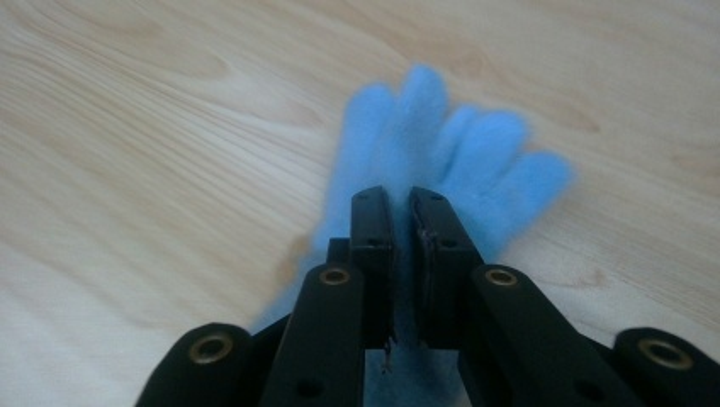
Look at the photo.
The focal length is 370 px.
range to the fuzzy blue glove located at 459,160: 12.2 cm
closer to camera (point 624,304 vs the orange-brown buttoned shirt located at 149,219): no orange-brown buttoned shirt in this image
